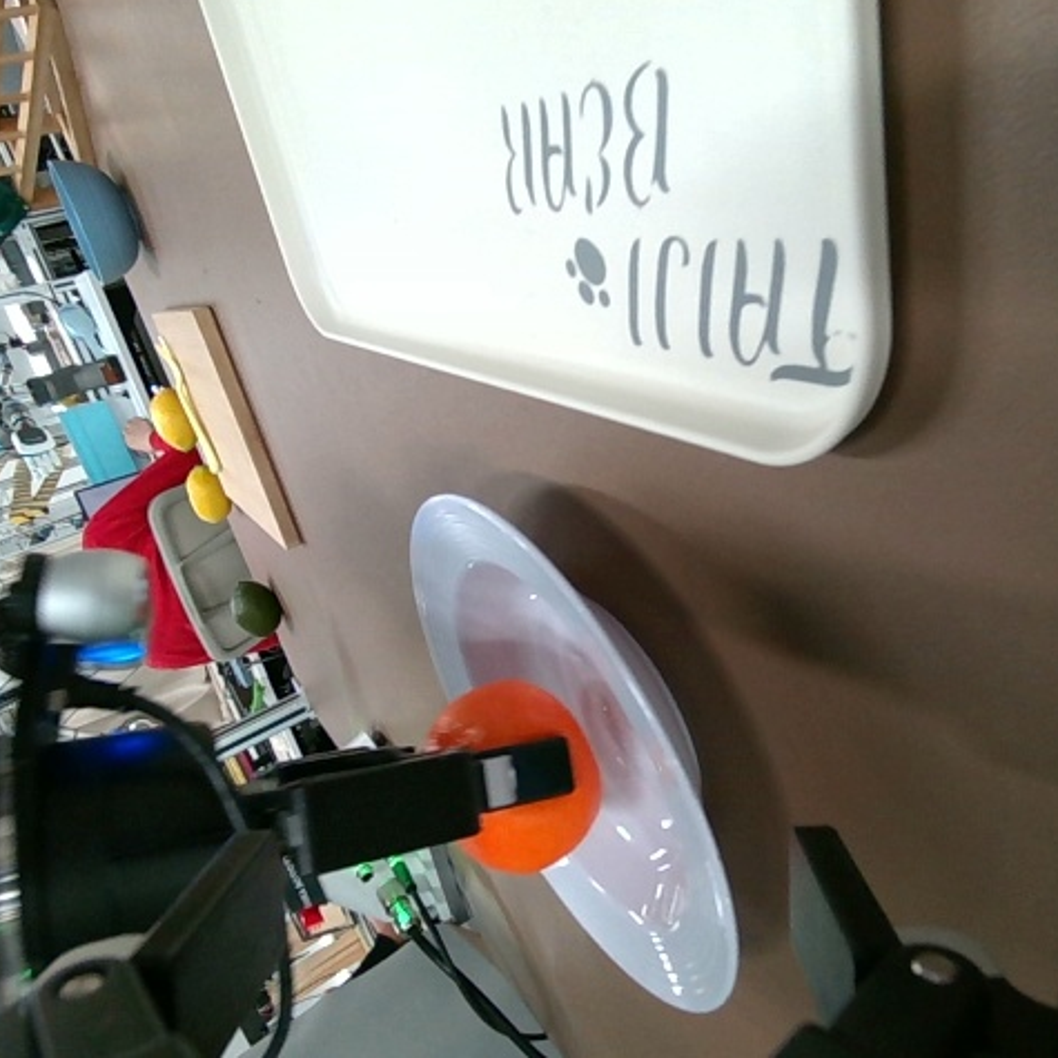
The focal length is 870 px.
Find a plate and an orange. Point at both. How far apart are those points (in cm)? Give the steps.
Plate: pixel (647, 845), depth ≈ 35.0 cm
Orange: pixel (540, 831), depth ≈ 32.8 cm
Offset across the image ≈ 4.4 cm
Depth offset = 35.0 - 32.8 = 2.2 cm
Distance = √(offset across the image² + depth offset²) = √(4.4² + 2.2²) = 4.9 cm
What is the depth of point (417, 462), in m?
0.45
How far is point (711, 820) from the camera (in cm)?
32.3
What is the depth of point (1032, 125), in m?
0.13
